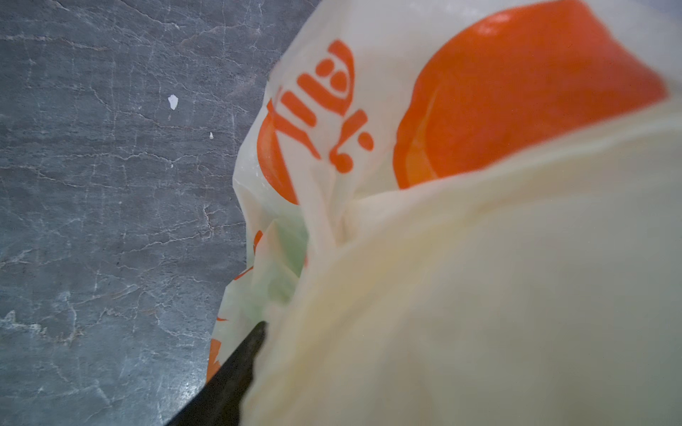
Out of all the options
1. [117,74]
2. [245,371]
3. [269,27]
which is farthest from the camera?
[269,27]

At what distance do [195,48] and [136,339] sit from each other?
0.630 ft

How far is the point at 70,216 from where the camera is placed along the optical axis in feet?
0.484

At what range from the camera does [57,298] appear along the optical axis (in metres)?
0.140

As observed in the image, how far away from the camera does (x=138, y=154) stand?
0.529 ft

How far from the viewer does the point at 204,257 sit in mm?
162

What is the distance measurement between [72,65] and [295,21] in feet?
0.523

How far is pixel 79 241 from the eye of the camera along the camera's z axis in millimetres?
147

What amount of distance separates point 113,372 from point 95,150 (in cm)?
12.9

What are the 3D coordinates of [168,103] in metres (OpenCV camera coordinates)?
(-0.123, -0.067, 0.171)

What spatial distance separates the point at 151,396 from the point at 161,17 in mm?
242

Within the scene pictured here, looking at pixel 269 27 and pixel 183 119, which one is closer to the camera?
pixel 183 119

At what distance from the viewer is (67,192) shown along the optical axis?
0.149 metres

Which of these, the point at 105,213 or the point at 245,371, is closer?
the point at 245,371

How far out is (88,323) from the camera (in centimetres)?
14.2

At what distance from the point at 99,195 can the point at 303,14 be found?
201 millimetres

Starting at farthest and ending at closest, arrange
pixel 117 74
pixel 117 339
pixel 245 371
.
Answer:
1. pixel 117 74
2. pixel 117 339
3. pixel 245 371

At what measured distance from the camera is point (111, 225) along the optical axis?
15.2 centimetres

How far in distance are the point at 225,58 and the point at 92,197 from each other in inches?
5.00

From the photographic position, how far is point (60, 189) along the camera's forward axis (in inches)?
5.84

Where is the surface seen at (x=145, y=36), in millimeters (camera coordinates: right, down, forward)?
(-143, -114, 174)

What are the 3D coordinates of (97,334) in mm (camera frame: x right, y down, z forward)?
(-145, 73, 142)

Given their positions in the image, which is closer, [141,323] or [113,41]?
[141,323]
